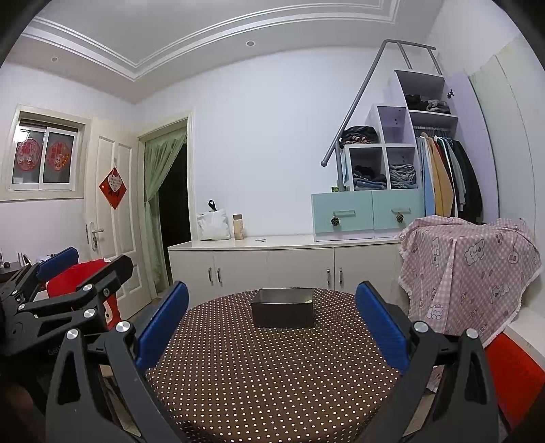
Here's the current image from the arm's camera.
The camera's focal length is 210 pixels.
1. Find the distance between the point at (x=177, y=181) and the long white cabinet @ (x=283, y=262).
168 cm
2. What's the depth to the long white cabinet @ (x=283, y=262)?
120 cm
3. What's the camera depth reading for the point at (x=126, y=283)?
174 cm
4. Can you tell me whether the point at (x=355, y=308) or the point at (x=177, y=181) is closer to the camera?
The point at (x=355, y=308)
